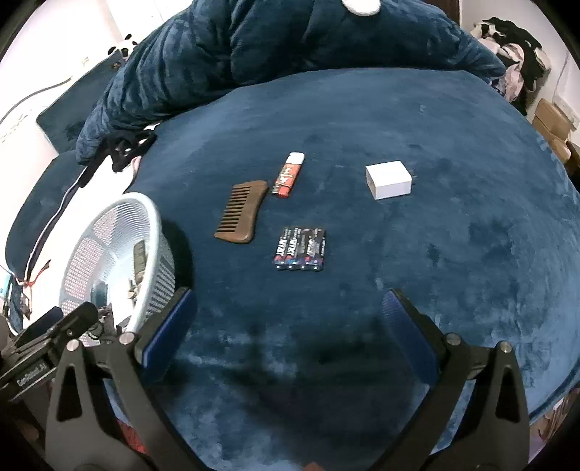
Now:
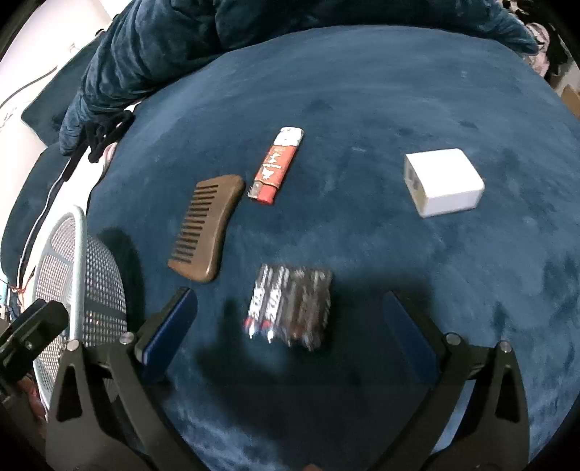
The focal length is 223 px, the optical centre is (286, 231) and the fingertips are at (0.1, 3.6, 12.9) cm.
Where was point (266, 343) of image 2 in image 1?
[287, 270]
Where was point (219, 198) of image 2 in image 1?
[253, 193]
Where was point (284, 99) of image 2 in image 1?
[291, 133]
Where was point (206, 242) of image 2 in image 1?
[245, 219]
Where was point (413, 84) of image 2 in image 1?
[381, 121]
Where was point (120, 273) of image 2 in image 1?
[170, 247]
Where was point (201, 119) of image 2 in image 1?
[226, 143]
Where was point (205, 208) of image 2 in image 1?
[242, 200]
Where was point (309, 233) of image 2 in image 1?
[310, 211]
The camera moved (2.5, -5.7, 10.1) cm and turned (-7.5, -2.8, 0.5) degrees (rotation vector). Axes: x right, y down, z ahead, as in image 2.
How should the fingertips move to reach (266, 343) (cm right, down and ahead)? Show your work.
Same point in image 1: (287, 270)
Lens distortion: too large to triangulate
Estimated depth ≈ 12.4 cm
Right of the camera ≈ -1.2 cm
Down from the camera ≈ 6.9 cm
From the fingertips = (right, down, depth) - fingertips = (-1.2, 6.9, 12.4) - (0.1, 3.6, 12.9) = (-1.3, 3.3, -0.5) cm
Would closing now pinch that exact spot? no
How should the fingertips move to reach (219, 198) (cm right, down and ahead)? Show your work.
Same point in image 1: (253, 193)
Lens distortion: small
With the camera's turn undone = (253, 193) rotated by (7.5, 2.8, -0.5) degrees = (263, 163)
Parallax in x = 263 - 219 = 44 px
Pixels from centre = 263 - 286 = -23 px
Depth = (focal length * move right - pixels from centre * move ahead) / parallax = (223 * 2.5 - (-23) * 10.1) / 44 = (557.5 - (-232.3)) / 44 = 789.8 / 44 = 17.9 cm
Right of the camera ≈ -5.6 cm
Down from the camera ≈ -2.8 cm
From the fingertips = (right, down, depth) - fingertips = (-5.6, -2.8, 17.9) - (0.1, 3.6, 12.9) = (-5.7, -6.4, 5.0) cm
Would closing now pinch that exact spot? no
